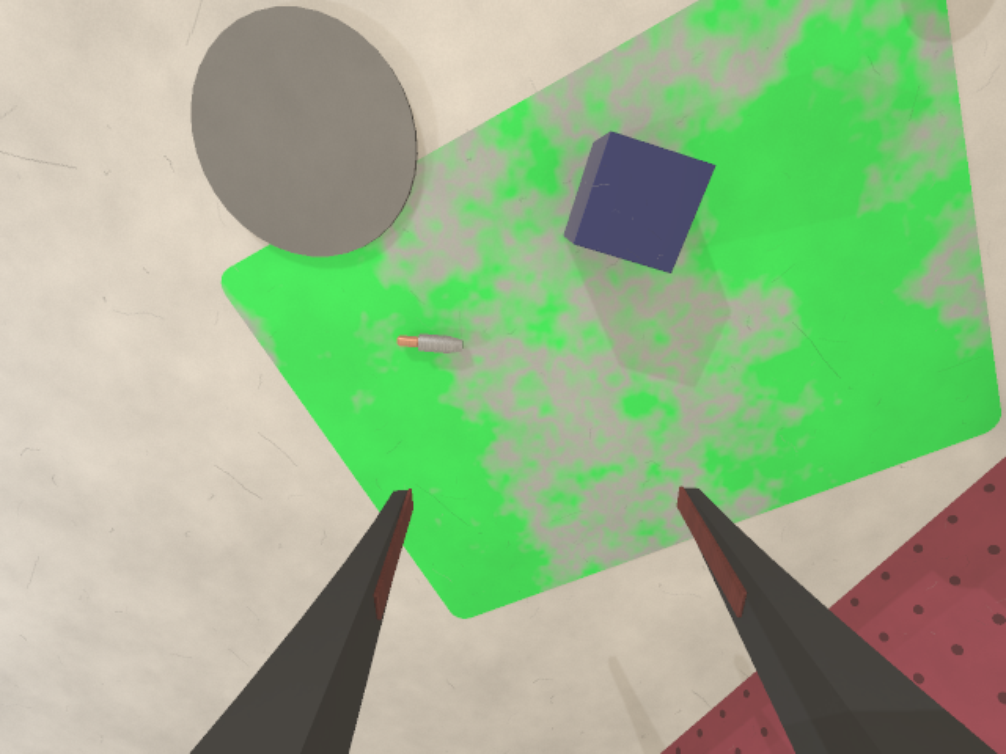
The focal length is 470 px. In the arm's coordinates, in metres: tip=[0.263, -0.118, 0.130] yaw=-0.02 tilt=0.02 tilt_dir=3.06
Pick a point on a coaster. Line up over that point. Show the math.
Coaster: pixel (304, 131)
Going straight down, the gripper lands at: (530, 356)
Error right in the image ≈ -0.098 m
Error up in the image ≈ 0.105 m
Image right, in the arm's axes = (cos(yaw), sin(yaw)) = (cos(-0.02), sin(-0.02)) = (1.000, -0.020)
Image up, in the arm's axes = (-sin(yaw), cos(yaw)) = (0.020, 1.000)
Move = error right × image right + error up × image up = -0.098 × (1.000, -0.020) + 0.105 × (0.020, 1.000) = (-0.096, 0.107) m
Goal = tip + move = (0.263, -0.118) + (-0.096, 0.107) = (0.167, -0.011) m
Length of the move = √((-0.096)² + 0.107²) = 0.144 m
Already lined up (within 0.02 m)? 0.144 ≥ 0.02, so no
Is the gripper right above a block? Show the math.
Block: pixel (637, 201)
Going straight down, the gripper lands at: (530, 356)
Error right in the image ≈ 0.039 m
Error up in the image ≈ 0.075 m
Image right, in the arm's axes = (cos(yaw), sin(yaw)) = (cos(-0.02), sin(-0.02)) = (1.000, -0.020)
Image up, in the arm's axes = (-sin(yaw), cos(yaw)) = (0.020, 1.000)
Move = error right × image right + error up × image up = 0.039 × (1.000, -0.020) + 0.075 × (0.020, 1.000) = (0.041, 0.074) m
Goal = tip + move = (0.263, -0.118) + (0.041, 0.074) = (0.304, -0.044) m
Length of the move = √(0.041² + 0.074²) = 0.085 m
Lined up (within 0.02 m)? 0.085 ≥ 0.02, so no
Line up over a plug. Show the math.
Plug: pixel (431, 343)
Going straight down, the gripper lands at: (530, 356)
Error right in the image ≈ -0.049 m
Error up in the image ≈ 0.010 m
Image right, in the arm's axes = (cos(yaw), sin(yaw)) = (cos(-0.02), sin(-0.02)) = (1.000, -0.020)
Image up, in the arm's axes = (-sin(yaw), cos(yaw)) = (0.020, 1.000)
Move = error right × image right + error up × image up = -0.049 × (1.000, -0.020) + 0.010 × (0.020, 1.000) = (-0.049, 0.011) m
Goal = tip + move = (0.263, -0.118) + (-0.049, 0.011) = (0.214, -0.107) m
Length of the move = √((-0.049)² + 0.011²) = 0.050 m
Already lined up (within 0.02 m)? 0.050 ≥ 0.02, so no
